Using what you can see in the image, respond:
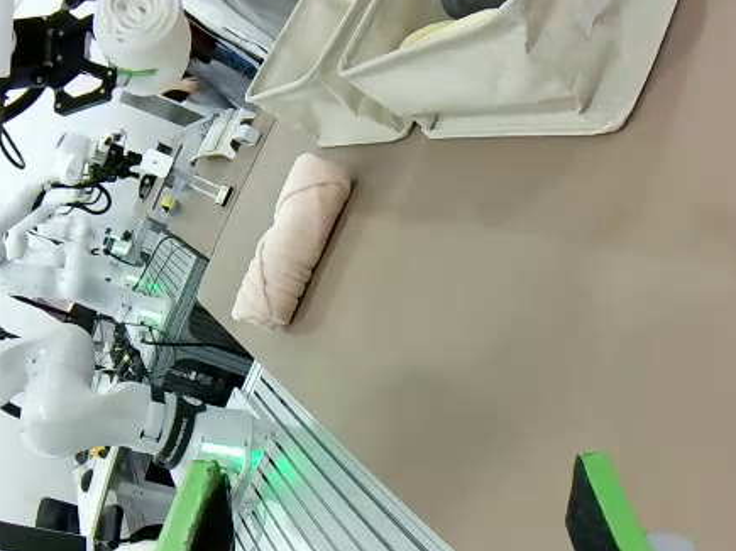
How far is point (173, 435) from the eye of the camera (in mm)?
983

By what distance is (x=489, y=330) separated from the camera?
1.445ft

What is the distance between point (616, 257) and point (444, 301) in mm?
168

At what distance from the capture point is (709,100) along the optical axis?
1.131ft

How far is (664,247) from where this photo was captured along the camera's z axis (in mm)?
338

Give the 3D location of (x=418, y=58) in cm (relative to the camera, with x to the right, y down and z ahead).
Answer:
(3.7, -16.5, 43.9)

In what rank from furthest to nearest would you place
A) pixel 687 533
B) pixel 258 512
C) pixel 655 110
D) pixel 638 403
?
pixel 258 512 → pixel 655 110 → pixel 638 403 → pixel 687 533

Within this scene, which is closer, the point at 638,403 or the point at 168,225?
the point at 638,403

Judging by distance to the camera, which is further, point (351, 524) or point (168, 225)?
point (168, 225)

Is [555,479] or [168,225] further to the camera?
[168,225]

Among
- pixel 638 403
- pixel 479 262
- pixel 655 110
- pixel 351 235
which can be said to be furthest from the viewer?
pixel 351 235

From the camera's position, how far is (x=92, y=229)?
87.06 inches

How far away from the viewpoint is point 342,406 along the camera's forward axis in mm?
569

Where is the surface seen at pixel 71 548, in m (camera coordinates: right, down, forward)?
(-0.709, 0.624, 1.204)

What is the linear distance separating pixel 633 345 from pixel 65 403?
0.829 metres

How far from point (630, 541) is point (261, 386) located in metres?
1.077

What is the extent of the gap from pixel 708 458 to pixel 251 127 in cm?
200.1

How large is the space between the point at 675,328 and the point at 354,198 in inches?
18.68

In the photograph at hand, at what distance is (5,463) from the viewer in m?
3.750

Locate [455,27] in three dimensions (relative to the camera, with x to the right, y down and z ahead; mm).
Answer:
(58, -170, 387)

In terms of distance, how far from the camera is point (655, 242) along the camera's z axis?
0.345m

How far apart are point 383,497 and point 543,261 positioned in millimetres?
417

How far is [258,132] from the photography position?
2.030 meters
